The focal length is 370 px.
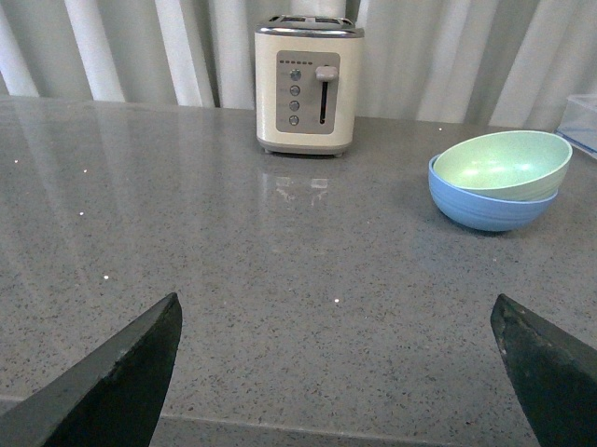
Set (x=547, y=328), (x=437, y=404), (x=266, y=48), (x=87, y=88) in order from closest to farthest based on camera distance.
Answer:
1. (x=547, y=328)
2. (x=437, y=404)
3. (x=266, y=48)
4. (x=87, y=88)

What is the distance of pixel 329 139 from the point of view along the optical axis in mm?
555

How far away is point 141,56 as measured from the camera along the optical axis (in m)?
0.77

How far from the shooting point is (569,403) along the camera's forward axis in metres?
0.07

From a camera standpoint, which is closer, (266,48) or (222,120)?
(266,48)

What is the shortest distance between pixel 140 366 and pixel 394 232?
1.184 feet

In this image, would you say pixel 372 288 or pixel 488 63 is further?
pixel 488 63

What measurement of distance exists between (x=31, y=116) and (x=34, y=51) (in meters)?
0.17

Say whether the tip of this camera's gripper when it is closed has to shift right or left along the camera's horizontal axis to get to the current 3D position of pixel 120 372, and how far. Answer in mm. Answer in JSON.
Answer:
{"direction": "left", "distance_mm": 43}

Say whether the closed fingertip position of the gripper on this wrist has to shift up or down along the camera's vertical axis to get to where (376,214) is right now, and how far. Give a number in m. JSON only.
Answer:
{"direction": "up", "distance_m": 0.039}

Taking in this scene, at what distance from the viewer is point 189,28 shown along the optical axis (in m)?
0.71

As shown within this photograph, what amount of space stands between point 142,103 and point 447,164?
0.66 m

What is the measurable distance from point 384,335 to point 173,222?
257 mm

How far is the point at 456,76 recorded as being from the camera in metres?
0.72

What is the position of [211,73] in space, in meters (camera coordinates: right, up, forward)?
(-0.183, 0.330, 0.784)

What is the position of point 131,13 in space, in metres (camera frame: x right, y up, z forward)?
(-0.326, 0.424, 0.723)

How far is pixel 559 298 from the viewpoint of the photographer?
1.078 feet

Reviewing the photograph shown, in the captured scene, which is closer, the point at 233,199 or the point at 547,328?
the point at 547,328

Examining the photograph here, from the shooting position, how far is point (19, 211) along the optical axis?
1.366 ft

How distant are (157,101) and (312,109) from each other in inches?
17.63

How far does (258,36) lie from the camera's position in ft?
1.61

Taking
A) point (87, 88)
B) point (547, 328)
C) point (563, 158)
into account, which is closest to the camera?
point (547, 328)

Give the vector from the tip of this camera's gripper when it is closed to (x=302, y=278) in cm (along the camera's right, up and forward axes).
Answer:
(-0.5, -2.4, 23.4)

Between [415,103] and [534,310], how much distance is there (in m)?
0.57

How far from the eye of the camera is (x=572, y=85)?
724 mm

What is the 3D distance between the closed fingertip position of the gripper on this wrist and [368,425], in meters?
0.15

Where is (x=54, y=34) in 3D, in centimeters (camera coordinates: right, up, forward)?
(-49.9, 39.9, 75.6)
